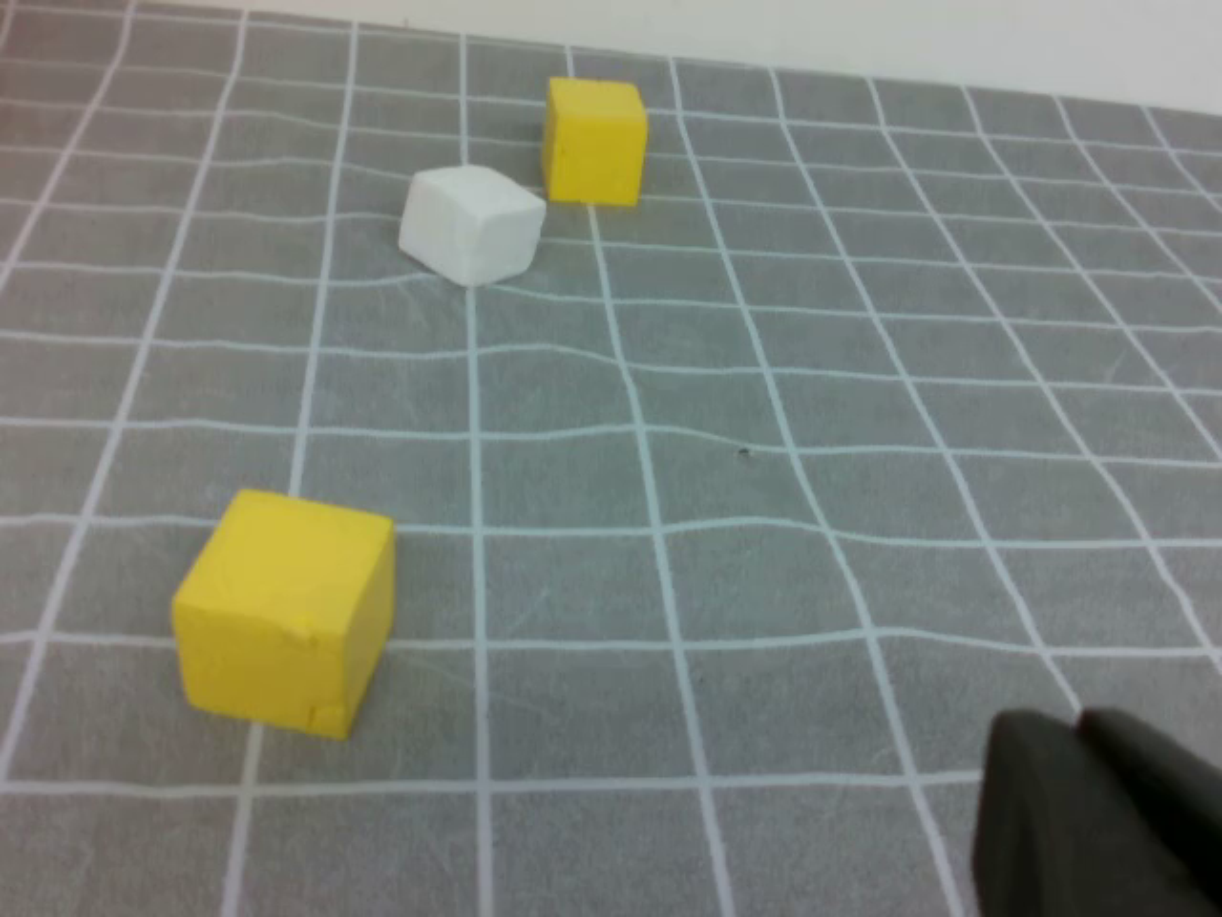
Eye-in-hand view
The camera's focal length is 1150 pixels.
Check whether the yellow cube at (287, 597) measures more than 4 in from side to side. no
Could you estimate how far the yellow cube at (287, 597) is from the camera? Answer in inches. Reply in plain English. The yellow cube at (287, 597) is at a depth of 8.8 in.
